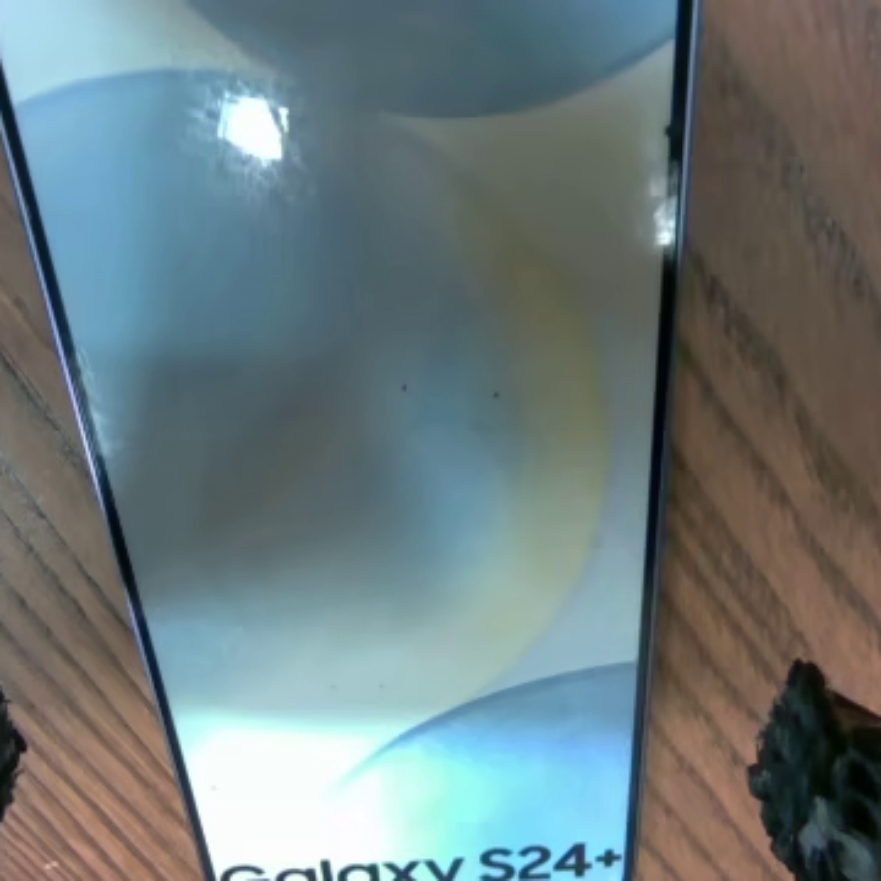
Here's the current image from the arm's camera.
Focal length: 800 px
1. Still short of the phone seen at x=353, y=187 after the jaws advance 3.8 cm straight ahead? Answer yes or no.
No.
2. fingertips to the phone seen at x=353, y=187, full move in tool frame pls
0.5 cm left / 5.8 cm up / 2.5 cm forward.
